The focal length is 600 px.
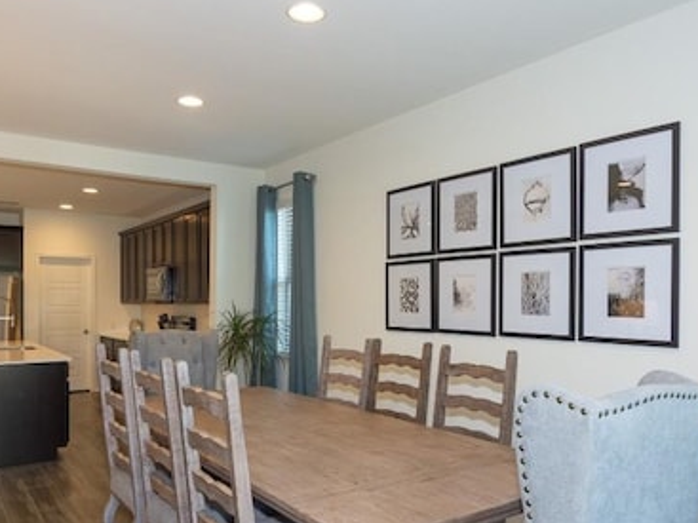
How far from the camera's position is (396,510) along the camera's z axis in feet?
4.90

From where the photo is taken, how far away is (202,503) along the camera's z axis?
1.88 metres

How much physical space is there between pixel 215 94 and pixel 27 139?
69.7 inches

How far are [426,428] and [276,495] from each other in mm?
994

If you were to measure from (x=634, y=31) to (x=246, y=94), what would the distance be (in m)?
2.02

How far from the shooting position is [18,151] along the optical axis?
436 cm

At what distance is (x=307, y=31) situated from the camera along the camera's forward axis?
2.73m

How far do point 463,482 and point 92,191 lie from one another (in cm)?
580

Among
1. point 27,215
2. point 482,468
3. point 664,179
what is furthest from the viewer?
point 27,215

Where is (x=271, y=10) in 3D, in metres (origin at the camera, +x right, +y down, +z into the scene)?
(-0.32, -1.03, 2.54)

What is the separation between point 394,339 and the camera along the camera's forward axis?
391cm

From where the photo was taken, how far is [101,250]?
8.23 meters

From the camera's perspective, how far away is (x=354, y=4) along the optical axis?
249 cm

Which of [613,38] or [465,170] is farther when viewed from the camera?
[465,170]

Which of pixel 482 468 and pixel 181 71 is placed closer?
pixel 482 468

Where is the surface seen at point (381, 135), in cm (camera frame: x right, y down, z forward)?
(22, -83, 409)

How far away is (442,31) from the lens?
8.97 feet

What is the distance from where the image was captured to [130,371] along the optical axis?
2.25 metres

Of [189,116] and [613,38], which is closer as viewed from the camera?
[613,38]

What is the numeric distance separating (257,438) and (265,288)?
9.31 ft

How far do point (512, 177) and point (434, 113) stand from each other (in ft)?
2.52

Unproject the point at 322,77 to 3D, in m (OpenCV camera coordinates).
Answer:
(-0.14, -0.97, 3.27)

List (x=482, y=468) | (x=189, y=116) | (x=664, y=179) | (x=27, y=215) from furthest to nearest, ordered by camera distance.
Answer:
1. (x=27, y=215)
2. (x=189, y=116)
3. (x=664, y=179)
4. (x=482, y=468)
